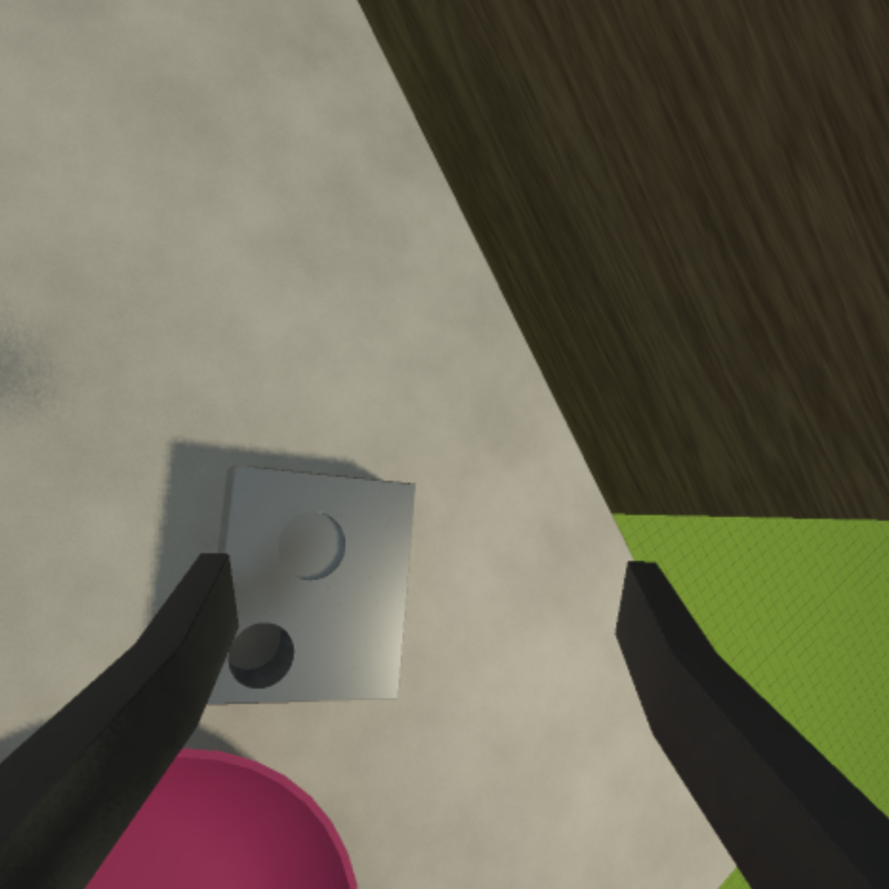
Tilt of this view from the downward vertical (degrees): 25
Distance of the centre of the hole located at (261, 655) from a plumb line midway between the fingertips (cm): 4.0
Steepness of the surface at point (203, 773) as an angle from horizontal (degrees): 44
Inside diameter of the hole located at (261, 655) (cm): 2.4
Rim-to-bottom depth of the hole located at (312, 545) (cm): 0.3
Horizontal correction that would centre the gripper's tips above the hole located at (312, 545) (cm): 0.6
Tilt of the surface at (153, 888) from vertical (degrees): 90
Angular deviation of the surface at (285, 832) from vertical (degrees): 53
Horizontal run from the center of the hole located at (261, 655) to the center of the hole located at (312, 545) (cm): 4.3
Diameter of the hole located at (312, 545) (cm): 2.6
